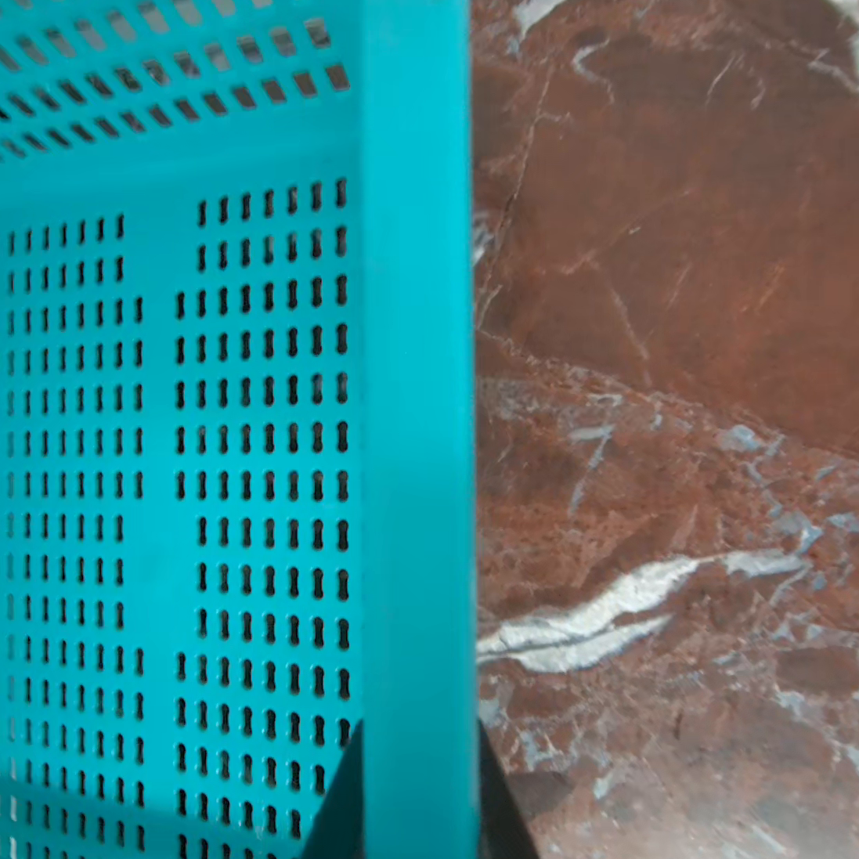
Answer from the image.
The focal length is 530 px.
Query: What's the left-right, up-down, front-back correction to get the jaws on the basket at (72, 272)?
Result: 12.1cm left, 5.6cm up and 13.3cm forward
